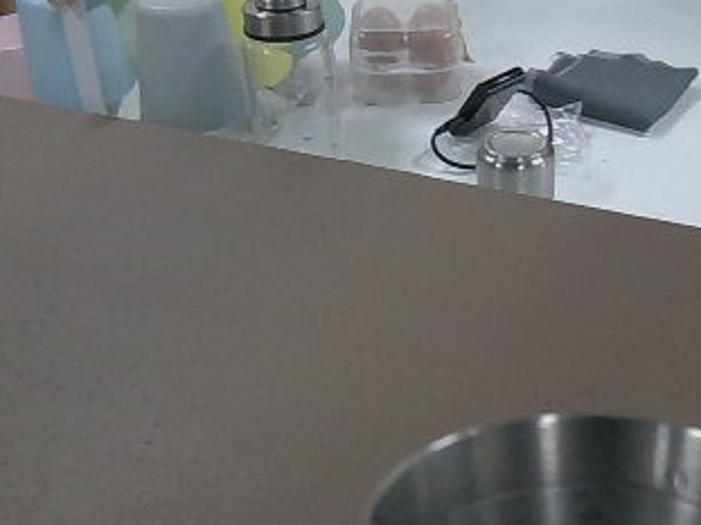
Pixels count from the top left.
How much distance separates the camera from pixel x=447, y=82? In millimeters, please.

Approximately 912 mm

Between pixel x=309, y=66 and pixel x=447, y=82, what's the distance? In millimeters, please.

Approximately 250 mm

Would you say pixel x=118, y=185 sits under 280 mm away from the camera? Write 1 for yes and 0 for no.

0

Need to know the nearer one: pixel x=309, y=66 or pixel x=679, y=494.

Pixel x=679, y=494

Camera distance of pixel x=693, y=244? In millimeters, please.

Approximately 524 mm

